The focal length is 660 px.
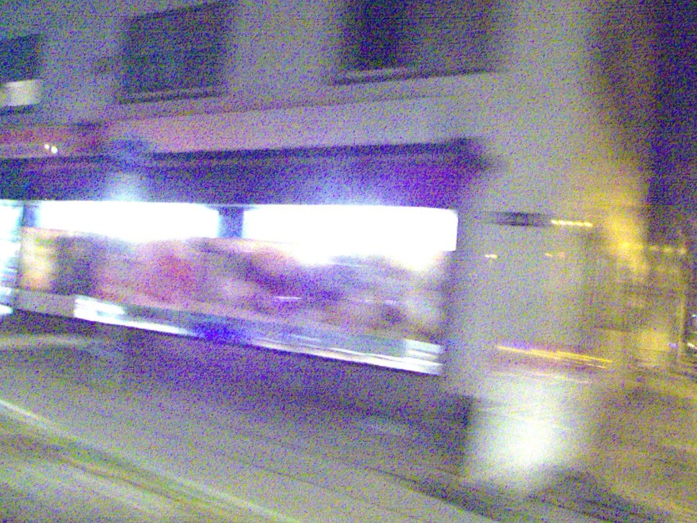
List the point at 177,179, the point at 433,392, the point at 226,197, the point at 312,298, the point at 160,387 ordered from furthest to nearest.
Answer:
1. the point at 177,179
2. the point at 226,197
3. the point at 312,298
4. the point at 433,392
5. the point at 160,387

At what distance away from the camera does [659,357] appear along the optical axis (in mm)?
42554

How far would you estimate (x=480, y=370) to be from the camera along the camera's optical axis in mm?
9293

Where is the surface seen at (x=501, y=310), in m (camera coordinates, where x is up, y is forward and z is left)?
(-0.65, 9.23, -2.08)

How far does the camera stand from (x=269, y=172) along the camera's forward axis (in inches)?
415

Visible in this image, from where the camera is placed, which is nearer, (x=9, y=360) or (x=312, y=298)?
(x=9, y=360)

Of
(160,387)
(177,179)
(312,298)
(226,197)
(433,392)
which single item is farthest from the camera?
(177,179)

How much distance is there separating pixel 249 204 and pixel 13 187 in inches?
241

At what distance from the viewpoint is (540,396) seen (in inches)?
236

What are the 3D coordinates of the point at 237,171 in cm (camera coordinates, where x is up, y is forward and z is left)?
(144, 1095, 185)

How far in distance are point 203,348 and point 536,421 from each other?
20.9ft

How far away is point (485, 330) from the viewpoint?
9320 mm

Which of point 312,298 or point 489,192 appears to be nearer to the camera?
point 489,192

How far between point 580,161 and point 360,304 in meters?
3.61

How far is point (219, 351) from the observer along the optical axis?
10.8 metres

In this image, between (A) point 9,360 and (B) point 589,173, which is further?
(B) point 589,173

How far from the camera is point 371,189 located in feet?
32.0

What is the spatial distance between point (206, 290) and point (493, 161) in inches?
198

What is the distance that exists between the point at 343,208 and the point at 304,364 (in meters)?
2.38

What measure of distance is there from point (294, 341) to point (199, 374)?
1.56 m

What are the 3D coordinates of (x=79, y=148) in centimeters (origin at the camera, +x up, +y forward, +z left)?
(203, 1218, 504)

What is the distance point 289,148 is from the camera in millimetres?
10061

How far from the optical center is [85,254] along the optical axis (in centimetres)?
1243
